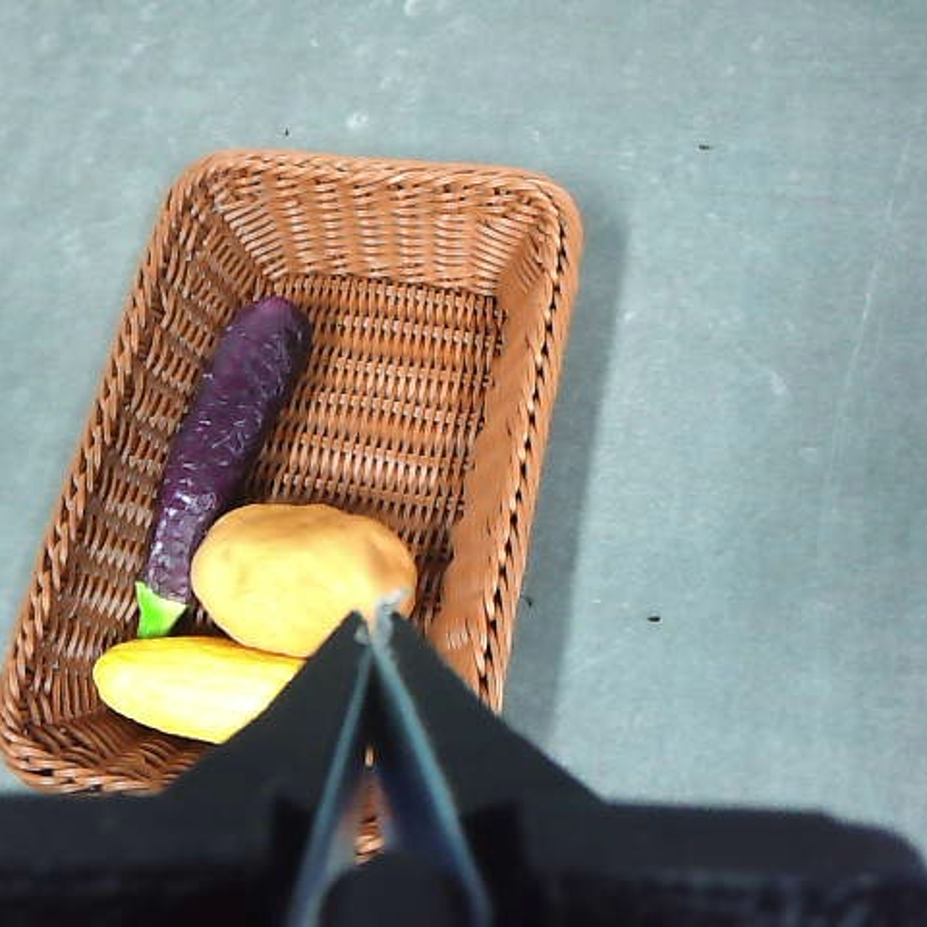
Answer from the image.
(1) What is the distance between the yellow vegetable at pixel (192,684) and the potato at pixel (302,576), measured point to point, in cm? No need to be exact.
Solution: 6 cm
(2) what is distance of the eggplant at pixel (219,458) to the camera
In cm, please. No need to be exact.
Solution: 37 cm
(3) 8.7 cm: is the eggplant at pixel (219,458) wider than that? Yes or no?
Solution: No
